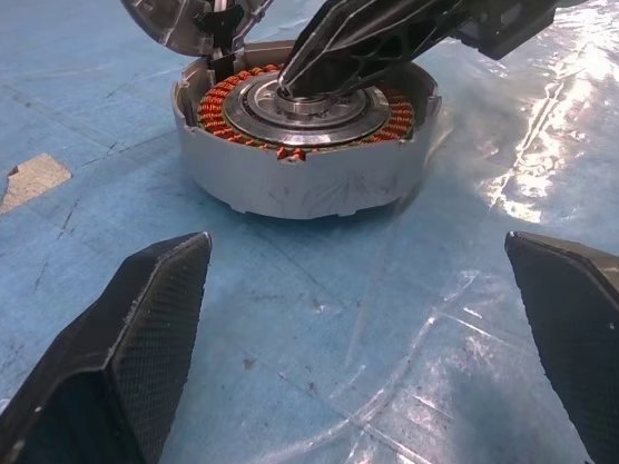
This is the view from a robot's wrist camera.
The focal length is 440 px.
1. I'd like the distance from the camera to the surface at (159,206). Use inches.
6.1 inches
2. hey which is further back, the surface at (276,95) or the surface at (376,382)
the surface at (276,95)
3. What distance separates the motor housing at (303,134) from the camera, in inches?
5.5 inches
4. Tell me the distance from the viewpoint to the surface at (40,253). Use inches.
5.4 inches
